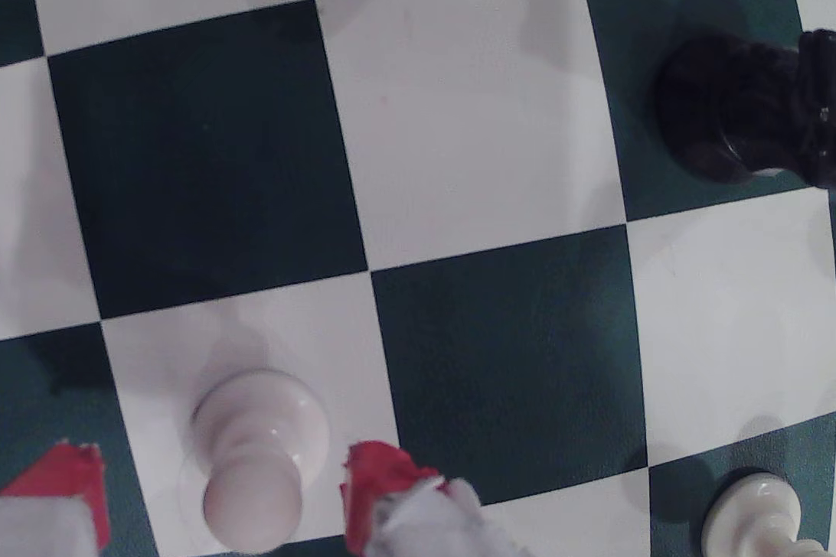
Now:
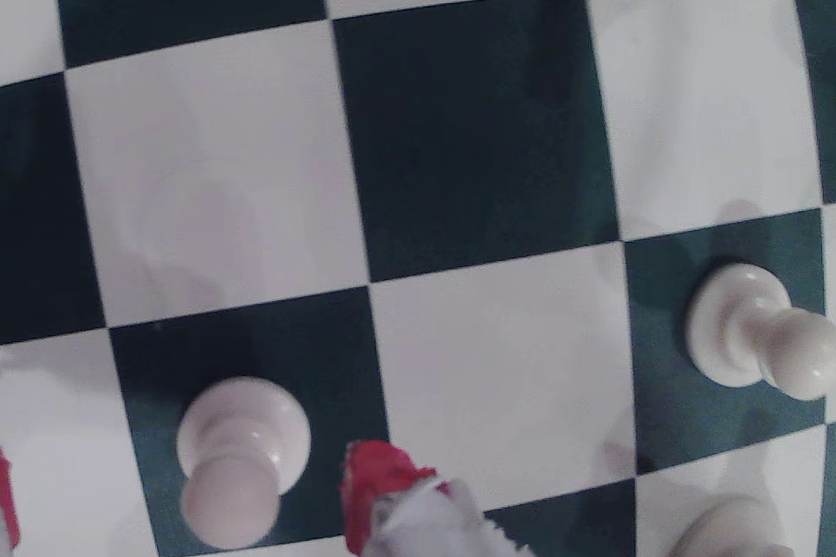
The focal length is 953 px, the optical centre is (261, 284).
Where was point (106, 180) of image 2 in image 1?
[142, 425]
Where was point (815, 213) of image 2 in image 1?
[822, 411]
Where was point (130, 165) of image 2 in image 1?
[166, 411]
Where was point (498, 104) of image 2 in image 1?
[527, 344]
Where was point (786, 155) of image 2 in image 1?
[800, 362]
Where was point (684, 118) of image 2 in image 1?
[705, 341]
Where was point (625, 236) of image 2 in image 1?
[640, 456]
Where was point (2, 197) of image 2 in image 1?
[39, 436]
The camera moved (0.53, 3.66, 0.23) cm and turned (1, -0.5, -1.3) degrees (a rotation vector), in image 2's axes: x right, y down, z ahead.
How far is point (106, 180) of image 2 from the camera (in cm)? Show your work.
Same point in image 1: (142, 425)
Lens distortion: small
Without the rotation = (142, 425) rotated by (-1, 0.5, 1.3) degrees = (147, 439)
Shift in y = 439 − 180 = 259 px
Pixels from centre = 439 − 284 = 155 px
Depth = (focal length × move down − pixels from centre × move ahead) / shift = (953 × 3.66 − 155 × 0.23) / 259 = (3487.98 − 35.65) / 259 = 3452.33 / 259 = 13.3 cm
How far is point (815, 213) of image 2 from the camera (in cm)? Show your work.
Same point in image 1: (822, 411)
Lens distortion: too large to triangulate
Depth by eye ≈ 12.5 cm
